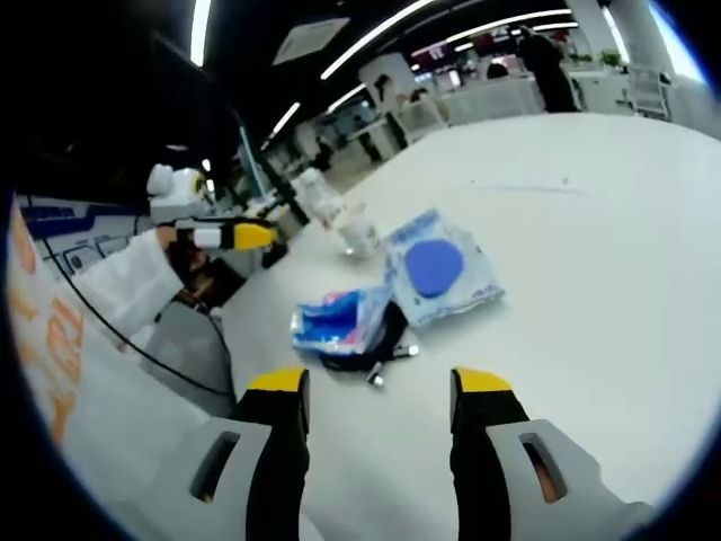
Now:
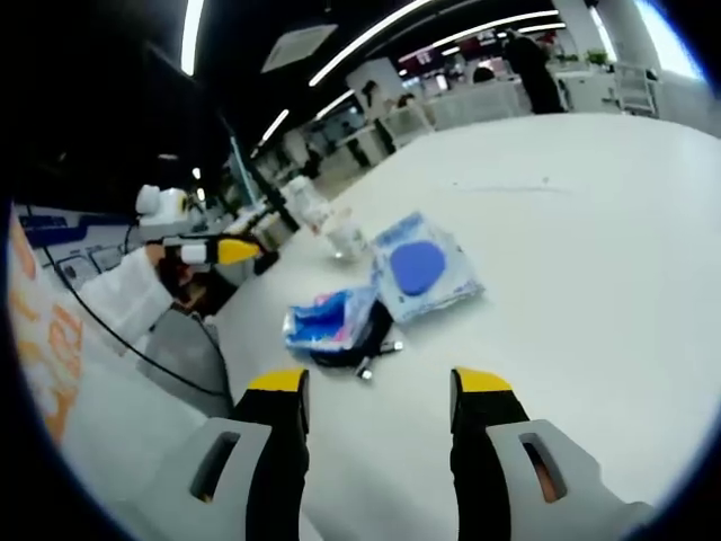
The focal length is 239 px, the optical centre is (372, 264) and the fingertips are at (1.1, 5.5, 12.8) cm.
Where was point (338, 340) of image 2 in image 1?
[349, 343]
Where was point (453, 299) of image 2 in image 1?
[473, 303]
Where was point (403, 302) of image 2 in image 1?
[419, 305]
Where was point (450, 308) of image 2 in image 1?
[470, 313]
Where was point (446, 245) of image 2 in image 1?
[464, 245]
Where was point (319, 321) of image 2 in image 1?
[329, 321]
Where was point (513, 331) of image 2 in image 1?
[533, 339]
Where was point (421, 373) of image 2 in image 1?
[436, 379]
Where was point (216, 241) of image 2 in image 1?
[232, 225]
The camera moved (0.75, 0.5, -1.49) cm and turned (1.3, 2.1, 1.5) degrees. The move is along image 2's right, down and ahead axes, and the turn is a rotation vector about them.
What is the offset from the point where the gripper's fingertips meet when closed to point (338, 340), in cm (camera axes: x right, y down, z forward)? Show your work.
Match in image 1: (349, 343)
Lens distortion: small
Corrected for the turn = (349, 343) rotated by (-1.3, -2.1, -1.5) degrees = (342, 350)
Shift in y = 350 - 340 = 10 px
Pixels from centre = 350 - 264 = 86 px
Depth = (focal length * move down - pixels from centre * move ahead) / shift = (239 * 0.5 - 86 * (-1.49)) / 10 = (119.5 - (-128.14)) / 10 = 247.64 / 10 = 24.8 cm
Right of the camera ≈ -3.7 cm
Down from the camera ≈ 8.3 cm
Offset = (right, down, depth) - fingertips = (-3.7, 8.3, 24.8) - (1.1, 5.5, 12.8) = (-4.8, 2.8, 12.0) cm
Between the fingers? no
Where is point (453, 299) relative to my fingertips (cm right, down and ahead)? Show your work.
Match in image 1: (473, 303)
Lens distortion: too large to triangulate
Depth by eye ≈ 24.1 cm
Right of the camera ≈ 8.5 cm
Down from the camera ≈ 3.7 cm
Offset = (right, down, depth) - fingertips = (8.5, 3.7, 24.1) - (1.1, 5.5, 12.8) = (7.4, -1.8, 11.3) cm
Between the fingers? no
